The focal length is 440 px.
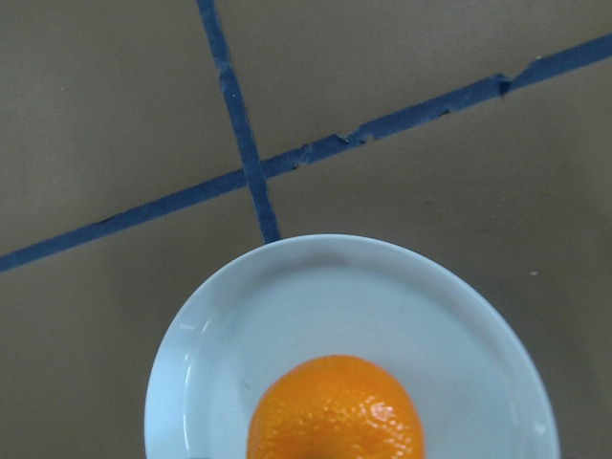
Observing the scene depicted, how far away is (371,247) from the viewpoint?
19.8 cm

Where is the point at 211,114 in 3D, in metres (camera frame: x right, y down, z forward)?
(-0.052, -0.062, 0.241)

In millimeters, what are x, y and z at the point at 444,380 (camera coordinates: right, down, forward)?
(62, 69, 200)

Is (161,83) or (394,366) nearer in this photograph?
(394,366)

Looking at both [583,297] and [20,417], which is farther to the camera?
[20,417]

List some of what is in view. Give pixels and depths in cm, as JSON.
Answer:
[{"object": "plate", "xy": [316, 292], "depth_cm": 21.7}]

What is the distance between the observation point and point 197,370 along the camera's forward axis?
23.0 centimetres

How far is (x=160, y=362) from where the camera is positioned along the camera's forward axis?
223 mm

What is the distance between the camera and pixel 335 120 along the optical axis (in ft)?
0.730

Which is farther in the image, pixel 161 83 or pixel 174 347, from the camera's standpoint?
pixel 161 83

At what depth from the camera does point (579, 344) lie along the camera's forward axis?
0.612 feet

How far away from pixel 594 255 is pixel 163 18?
251 mm

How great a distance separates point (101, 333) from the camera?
0.255 metres

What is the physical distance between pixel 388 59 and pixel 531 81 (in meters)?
0.066

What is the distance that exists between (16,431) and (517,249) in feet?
0.996

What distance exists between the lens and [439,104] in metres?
0.209

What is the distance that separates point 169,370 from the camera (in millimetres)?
226

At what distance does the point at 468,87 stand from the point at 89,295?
234 millimetres
